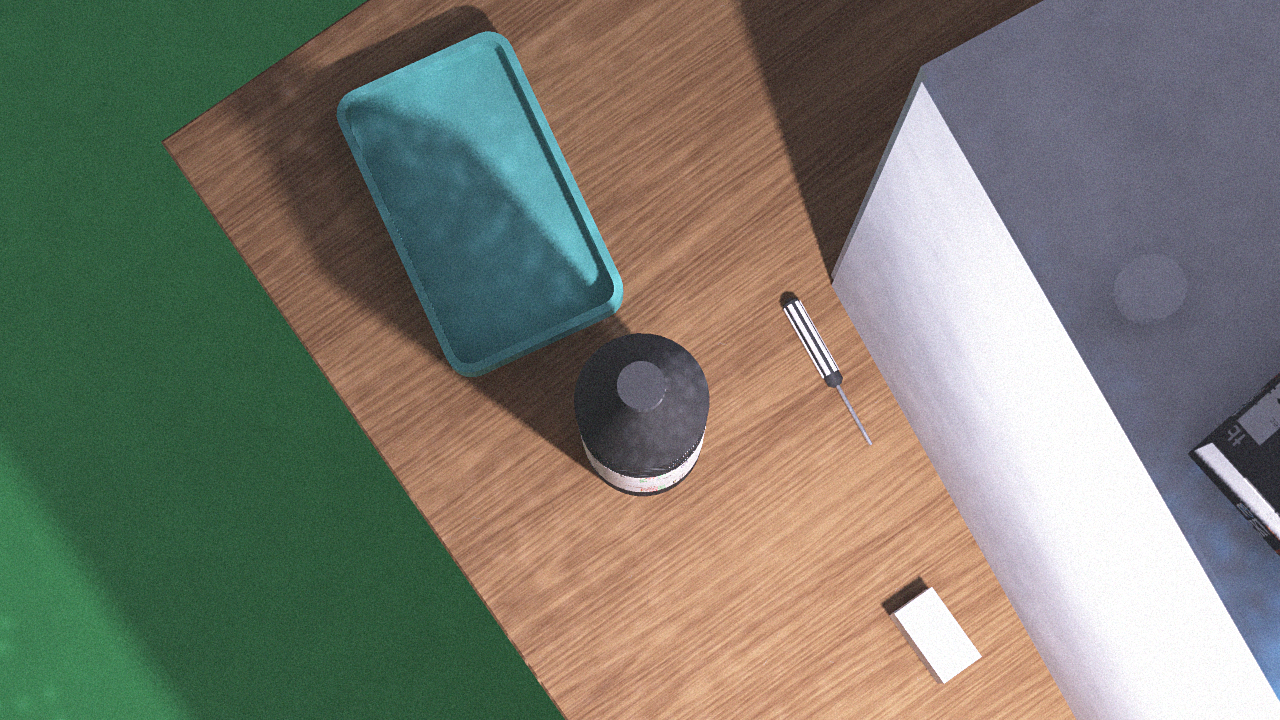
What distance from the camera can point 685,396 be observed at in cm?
155.5

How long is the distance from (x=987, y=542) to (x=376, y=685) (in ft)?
3.482

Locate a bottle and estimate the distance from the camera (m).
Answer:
(642,413), 1.524 m

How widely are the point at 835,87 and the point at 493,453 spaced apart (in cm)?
37.8

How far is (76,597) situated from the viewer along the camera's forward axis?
2660 millimetres

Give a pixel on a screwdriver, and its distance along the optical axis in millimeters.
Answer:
(818, 352), 1809 millimeters

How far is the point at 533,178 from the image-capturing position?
1839mm

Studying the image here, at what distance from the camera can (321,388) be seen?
8.825 feet

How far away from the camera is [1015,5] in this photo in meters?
1.858

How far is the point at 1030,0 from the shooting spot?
185.9 centimetres

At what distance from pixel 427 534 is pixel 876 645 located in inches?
37.93

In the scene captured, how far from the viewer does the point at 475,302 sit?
182.6 centimetres

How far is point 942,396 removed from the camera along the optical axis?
1.624 metres

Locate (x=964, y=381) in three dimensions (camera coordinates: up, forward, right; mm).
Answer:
(-13, 1522, 202)

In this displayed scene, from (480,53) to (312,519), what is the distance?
3.097 feet

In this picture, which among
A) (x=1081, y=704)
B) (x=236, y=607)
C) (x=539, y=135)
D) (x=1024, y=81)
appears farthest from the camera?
(x=236, y=607)

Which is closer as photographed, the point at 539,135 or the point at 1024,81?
the point at 1024,81

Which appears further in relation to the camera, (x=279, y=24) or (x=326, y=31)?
(x=279, y=24)

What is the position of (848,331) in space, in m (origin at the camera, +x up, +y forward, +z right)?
(0.021, 1.825, 0.155)
